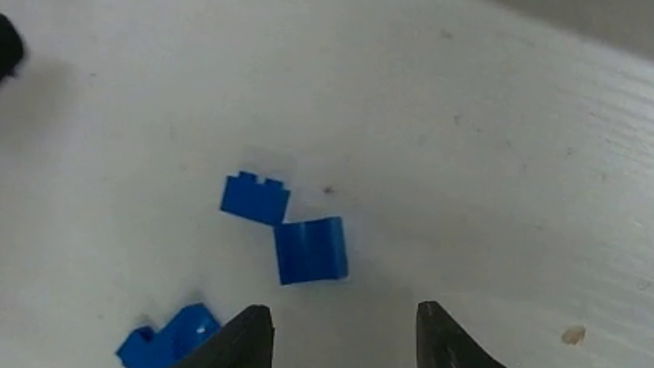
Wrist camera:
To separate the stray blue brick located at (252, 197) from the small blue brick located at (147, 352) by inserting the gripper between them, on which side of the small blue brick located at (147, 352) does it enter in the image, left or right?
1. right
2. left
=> 1
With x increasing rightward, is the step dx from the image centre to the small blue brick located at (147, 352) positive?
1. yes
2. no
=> 2
